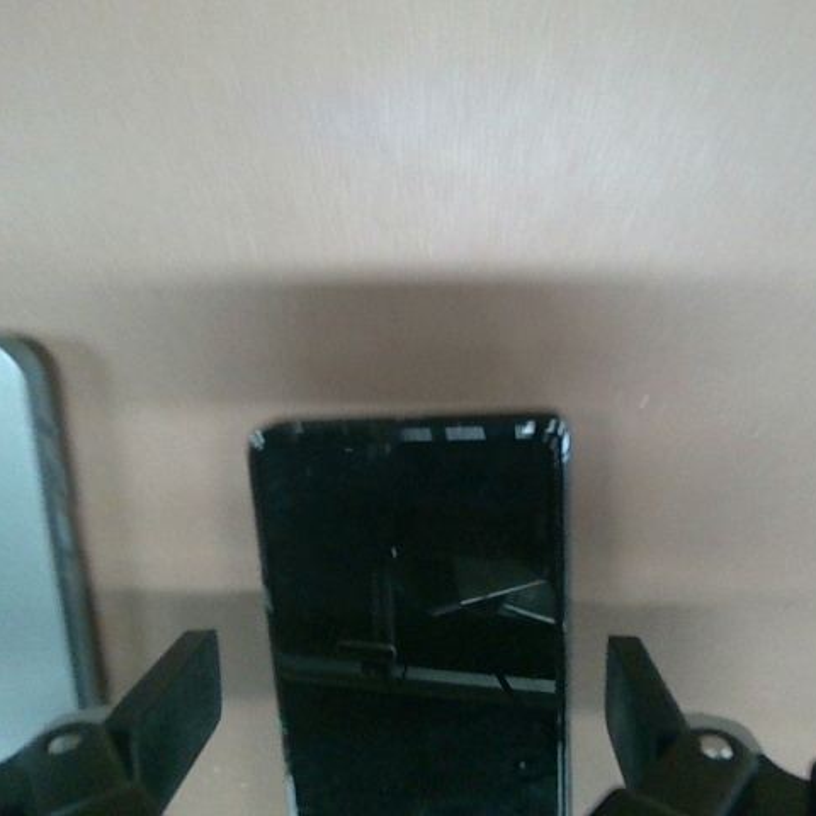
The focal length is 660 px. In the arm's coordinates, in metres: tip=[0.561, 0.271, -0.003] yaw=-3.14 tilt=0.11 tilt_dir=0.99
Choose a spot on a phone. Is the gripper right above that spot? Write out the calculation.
Phone: at (412, 595)
Going straight down, the gripper lands at: (420, 650)
Offset right in the image ~ 0.001 m
Offset up in the image ~ 0.021 m
Image right, in the arm's axes = (cos(yaw), sin(yaw)) = (cos(-3.14), sin(-3.14)) = (-1.000, -0.002)
Image up, in the arm's axes = (-sin(yaw), cos(yaw)) = (0.002, -1.000)
Move = offset right * image right + offset up * image up = 0.001 * (-1.000, -0.002) + 0.021 * (0.002, -1.000) = (-0.001, -0.021) m
New position = tip + move = (0.561, 0.271) + (-0.001, -0.021) = (0.560, 0.250) m
Length of the move = sqrt((-0.001)**2 + (-0.021)**2) = 0.021 m
Lined up (within 0.02 m)? 0.021 >= 0.02, so no
